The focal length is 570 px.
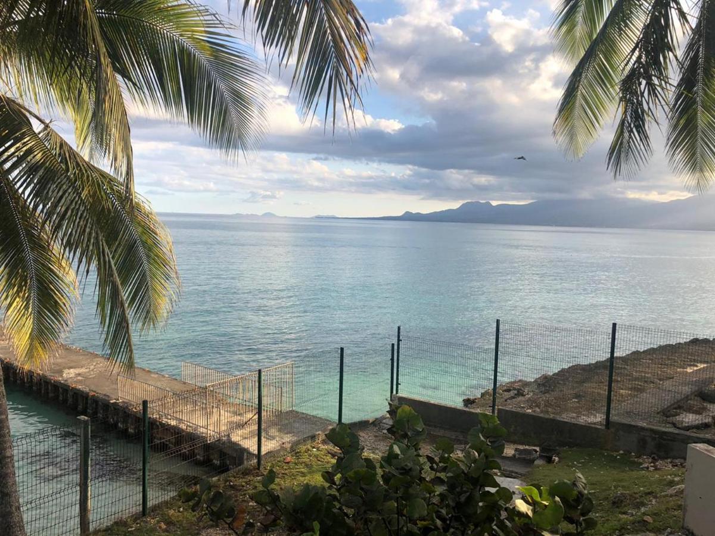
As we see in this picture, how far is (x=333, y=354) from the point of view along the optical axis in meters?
35.0

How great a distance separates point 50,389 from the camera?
23422 mm

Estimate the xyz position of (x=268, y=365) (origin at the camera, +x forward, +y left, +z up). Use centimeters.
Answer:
(3156, 496, -546)

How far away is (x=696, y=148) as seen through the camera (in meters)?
9.23

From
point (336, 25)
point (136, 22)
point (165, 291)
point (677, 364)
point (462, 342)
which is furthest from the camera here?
point (462, 342)

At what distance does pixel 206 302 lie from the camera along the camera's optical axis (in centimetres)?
5475

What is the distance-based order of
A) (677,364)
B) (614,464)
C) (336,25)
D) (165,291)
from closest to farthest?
(336,25) → (165,291) → (614,464) → (677,364)

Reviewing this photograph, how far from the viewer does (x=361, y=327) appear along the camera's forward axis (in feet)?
148

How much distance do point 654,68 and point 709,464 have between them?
571 cm

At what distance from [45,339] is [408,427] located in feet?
21.0

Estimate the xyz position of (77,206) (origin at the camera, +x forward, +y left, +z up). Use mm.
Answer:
(6176, 3048, 665)

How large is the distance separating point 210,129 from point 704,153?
7.77m

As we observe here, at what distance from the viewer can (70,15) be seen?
191 inches

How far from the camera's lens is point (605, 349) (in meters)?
33.8

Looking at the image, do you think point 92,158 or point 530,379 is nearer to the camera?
point 92,158

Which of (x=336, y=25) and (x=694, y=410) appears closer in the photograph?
(x=336, y=25)

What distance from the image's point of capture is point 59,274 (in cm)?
737

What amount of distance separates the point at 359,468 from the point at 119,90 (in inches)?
158

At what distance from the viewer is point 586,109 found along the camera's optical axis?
10602 millimetres

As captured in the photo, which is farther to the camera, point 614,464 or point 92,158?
point 614,464

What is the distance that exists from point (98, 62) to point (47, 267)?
378 centimetres

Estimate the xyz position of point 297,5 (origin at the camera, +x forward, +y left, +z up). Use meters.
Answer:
(3.66, 0.39, 1.70)

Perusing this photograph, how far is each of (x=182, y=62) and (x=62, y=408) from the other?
66.5ft
